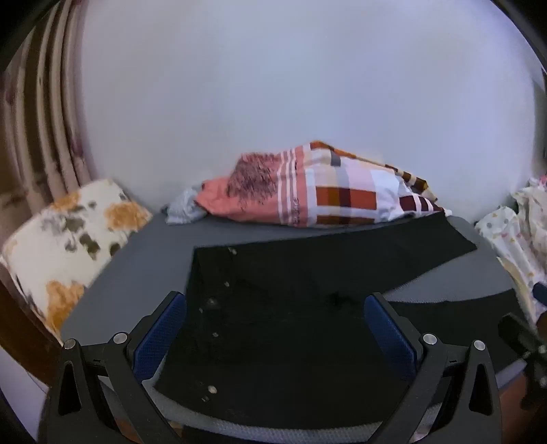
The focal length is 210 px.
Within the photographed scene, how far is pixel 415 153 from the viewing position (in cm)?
57.4

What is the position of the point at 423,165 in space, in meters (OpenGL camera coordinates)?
(0.532, 0.235, -0.588)

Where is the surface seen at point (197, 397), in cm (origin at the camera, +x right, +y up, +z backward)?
(-10.7, -23.2, -20.9)

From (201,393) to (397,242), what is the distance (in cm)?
53.0

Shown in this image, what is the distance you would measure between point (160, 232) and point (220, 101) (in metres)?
0.47

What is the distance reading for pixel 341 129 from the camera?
1.913ft

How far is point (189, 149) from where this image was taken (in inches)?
26.21

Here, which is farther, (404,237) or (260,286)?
(404,237)

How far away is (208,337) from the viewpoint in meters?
0.29

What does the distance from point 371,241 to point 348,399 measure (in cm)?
37.5

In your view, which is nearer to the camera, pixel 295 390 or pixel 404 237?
pixel 295 390

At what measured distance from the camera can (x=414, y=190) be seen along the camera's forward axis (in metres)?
0.63

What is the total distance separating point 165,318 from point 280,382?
0.759ft

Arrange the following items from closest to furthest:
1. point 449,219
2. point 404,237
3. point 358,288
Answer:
point 358,288 < point 404,237 < point 449,219

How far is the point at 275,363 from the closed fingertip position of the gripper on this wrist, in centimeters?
19.6

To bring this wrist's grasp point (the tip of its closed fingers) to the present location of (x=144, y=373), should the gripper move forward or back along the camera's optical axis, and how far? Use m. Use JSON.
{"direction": "back", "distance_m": 0.073}

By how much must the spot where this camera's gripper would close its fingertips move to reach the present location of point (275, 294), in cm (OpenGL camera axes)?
(0.2, -8.0, -23.8)

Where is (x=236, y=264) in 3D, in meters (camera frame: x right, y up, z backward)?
(-0.080, -0.071, -0.440)

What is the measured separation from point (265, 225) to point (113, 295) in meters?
0.46

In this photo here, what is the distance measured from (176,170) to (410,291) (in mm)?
818

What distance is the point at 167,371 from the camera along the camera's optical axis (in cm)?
24.4

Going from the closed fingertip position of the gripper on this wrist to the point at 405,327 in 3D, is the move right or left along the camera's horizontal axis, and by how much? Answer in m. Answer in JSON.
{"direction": "right", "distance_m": 0.057}

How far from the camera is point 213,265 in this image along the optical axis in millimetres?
437

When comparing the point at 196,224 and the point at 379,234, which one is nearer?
the point at 379,234

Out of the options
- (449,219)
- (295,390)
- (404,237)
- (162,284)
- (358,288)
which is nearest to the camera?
(295,390)

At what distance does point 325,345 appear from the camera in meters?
0.27

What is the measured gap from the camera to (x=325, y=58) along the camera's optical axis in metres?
0.47
